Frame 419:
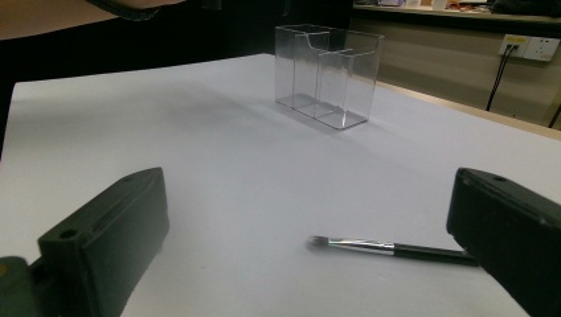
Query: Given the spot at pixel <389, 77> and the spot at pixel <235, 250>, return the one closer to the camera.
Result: The spot at pixel <235, 250>
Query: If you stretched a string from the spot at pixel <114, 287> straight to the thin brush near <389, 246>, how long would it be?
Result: ~6.3 inches
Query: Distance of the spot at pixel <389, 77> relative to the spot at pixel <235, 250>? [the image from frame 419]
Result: ~61.4 inches
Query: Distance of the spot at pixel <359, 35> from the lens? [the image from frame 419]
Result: ~13.4 inches
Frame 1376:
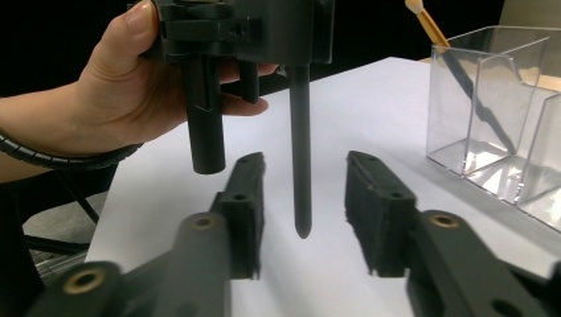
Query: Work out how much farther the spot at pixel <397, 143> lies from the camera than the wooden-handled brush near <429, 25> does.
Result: ~3.5 inches
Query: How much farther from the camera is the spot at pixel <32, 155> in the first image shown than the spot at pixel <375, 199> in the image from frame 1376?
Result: 7.9 inches
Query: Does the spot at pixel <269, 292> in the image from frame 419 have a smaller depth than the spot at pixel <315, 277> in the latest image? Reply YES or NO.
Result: YES
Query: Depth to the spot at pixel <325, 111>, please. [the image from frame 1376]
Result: ~15.7 inches
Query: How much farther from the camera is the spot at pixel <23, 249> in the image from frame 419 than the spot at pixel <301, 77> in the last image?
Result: 3.0 inches
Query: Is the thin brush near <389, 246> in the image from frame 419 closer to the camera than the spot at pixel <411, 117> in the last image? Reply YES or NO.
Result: YES
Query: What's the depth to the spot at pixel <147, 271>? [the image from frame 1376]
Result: ~2.6 inches
